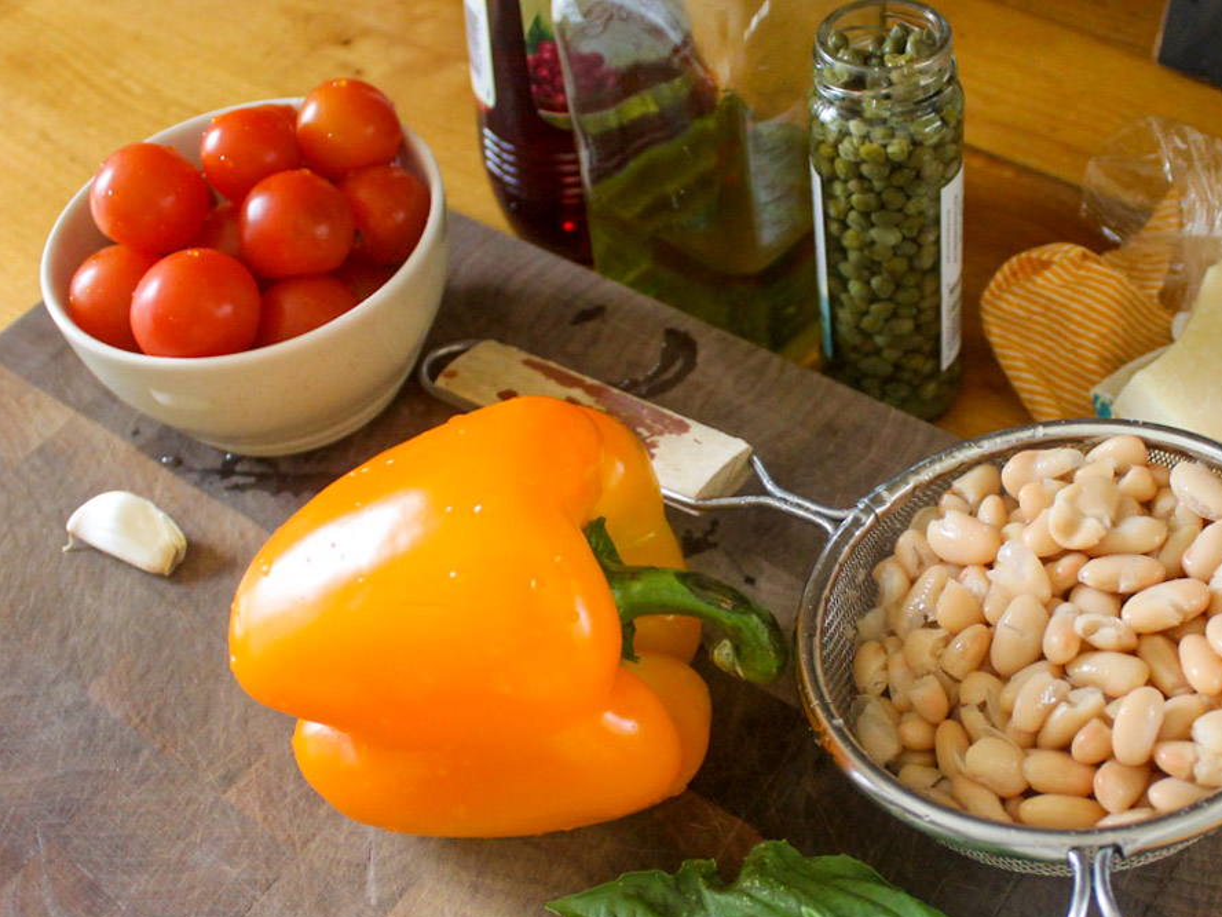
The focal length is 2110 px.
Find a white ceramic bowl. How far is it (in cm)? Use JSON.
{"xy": [282, 371], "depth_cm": 56.4}
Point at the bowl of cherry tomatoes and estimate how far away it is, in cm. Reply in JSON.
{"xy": [256, 267], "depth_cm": 57.0}
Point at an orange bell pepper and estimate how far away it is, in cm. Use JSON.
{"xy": [493, 631], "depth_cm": 48.5}
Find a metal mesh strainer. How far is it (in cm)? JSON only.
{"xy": [1024, 843], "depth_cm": 46.4}
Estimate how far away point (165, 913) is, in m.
0.52
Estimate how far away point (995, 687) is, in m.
0.50
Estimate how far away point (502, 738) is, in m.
0.50
